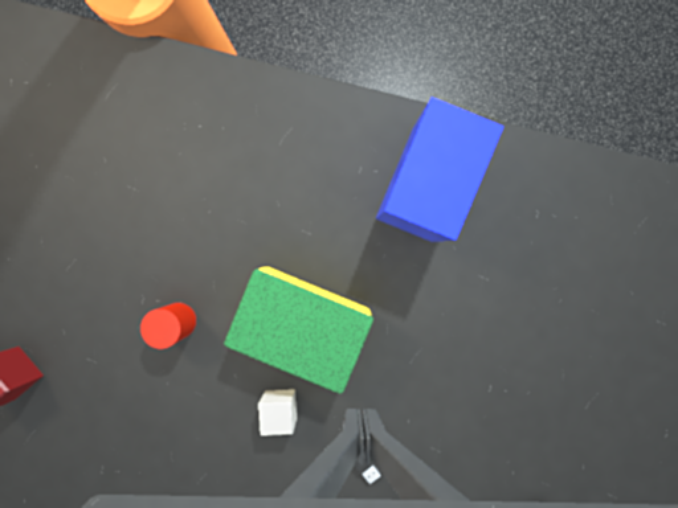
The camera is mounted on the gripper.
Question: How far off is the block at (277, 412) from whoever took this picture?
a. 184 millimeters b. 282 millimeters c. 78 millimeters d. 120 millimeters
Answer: b. 282 millimeters

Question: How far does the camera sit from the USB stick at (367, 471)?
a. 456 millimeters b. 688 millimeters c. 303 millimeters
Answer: c. 303 millimeters

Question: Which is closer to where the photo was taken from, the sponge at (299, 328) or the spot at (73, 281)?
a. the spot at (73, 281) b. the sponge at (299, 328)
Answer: b. the sponge at (299, 328)

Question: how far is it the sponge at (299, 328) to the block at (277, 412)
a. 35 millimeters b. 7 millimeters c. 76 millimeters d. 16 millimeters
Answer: c. 76 millimeters

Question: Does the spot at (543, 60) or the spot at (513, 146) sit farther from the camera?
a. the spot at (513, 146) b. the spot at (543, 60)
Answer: b. the spot at (543, 60)

